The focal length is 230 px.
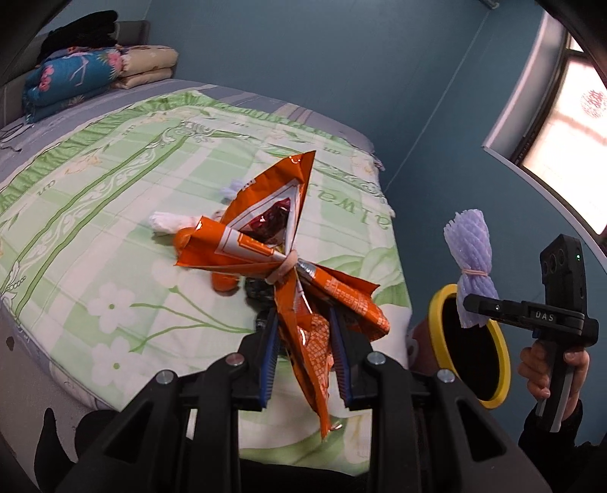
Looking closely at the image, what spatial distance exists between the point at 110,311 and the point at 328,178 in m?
0.62

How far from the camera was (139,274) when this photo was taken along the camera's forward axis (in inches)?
10.55

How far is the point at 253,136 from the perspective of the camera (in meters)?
0.70

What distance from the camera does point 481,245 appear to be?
0.20m

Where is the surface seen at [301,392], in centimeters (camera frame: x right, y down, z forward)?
(-0.2, 16.0, 24.5)

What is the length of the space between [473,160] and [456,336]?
0.81 m

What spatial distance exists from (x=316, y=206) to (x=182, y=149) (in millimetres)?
397

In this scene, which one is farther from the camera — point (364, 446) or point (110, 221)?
point (110, 221)

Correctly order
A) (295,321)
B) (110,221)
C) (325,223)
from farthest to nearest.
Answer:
(325,223) > (110,221) > (295,321)

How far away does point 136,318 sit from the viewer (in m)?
0.23

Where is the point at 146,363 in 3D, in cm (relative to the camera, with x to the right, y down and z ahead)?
(-17.5, 11.7, 19.7)

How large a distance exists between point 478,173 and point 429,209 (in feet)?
1.19

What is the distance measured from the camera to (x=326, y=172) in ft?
2.23

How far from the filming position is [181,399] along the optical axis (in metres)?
0.06

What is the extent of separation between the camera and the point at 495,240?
575 millimetres

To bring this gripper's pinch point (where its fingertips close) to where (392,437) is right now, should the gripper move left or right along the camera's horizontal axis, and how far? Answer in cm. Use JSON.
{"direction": "right", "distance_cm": 2.3}

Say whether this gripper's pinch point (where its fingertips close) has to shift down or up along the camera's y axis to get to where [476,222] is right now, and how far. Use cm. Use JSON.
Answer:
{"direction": "up", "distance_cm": 7.4}

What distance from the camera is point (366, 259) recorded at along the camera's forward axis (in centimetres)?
47.1

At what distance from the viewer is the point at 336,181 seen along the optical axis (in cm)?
66.3

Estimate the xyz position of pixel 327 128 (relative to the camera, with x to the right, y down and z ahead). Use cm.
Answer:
(13.7, -74.0, 118.8)

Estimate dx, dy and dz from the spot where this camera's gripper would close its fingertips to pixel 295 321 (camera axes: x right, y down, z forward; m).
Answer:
(-0.003, -0.008, -0.035)

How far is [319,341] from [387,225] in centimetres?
57.9

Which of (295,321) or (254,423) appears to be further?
(254,423)

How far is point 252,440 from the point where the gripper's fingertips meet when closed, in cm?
17.7

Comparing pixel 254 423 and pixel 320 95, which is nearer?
pixel 254 423

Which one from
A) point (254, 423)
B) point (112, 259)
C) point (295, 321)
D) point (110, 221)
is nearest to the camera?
point (295, 321)

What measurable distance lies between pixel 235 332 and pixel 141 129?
2.374 feet
